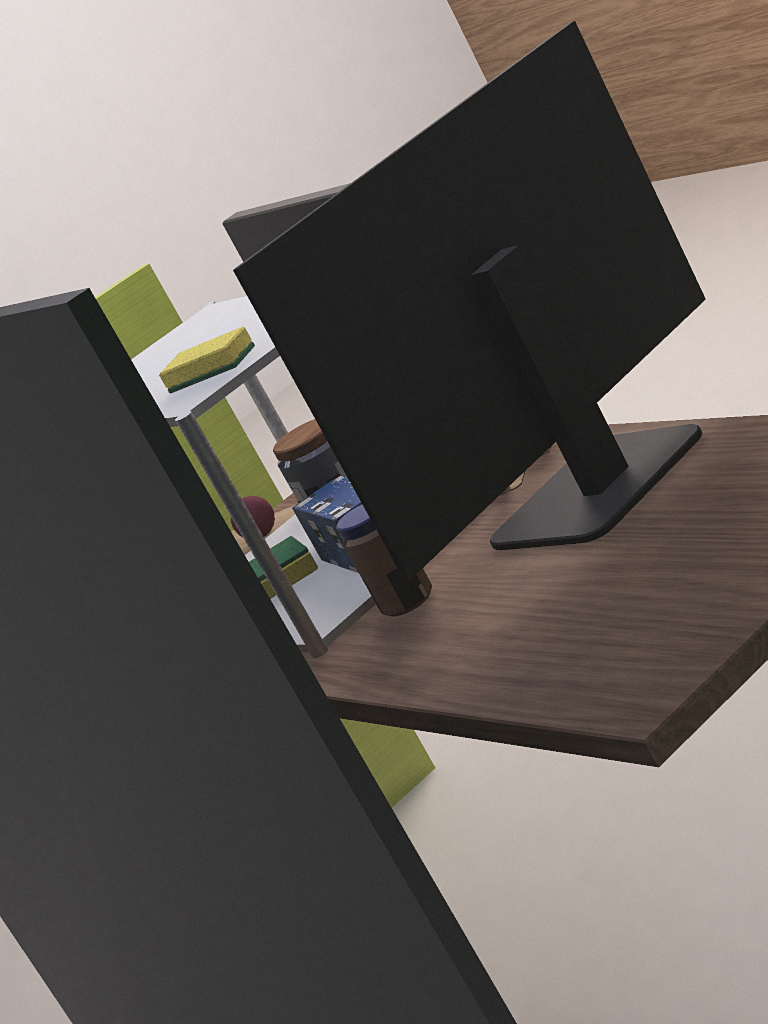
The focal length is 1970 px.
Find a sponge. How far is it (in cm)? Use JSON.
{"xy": [207, 360], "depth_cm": 207.8}
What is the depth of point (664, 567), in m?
1.864
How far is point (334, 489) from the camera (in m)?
2.268
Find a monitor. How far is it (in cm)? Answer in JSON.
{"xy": [486, 313], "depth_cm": 202.5}
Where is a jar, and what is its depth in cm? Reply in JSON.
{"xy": [380, 566], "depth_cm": 205.0}
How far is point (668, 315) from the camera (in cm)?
221.0
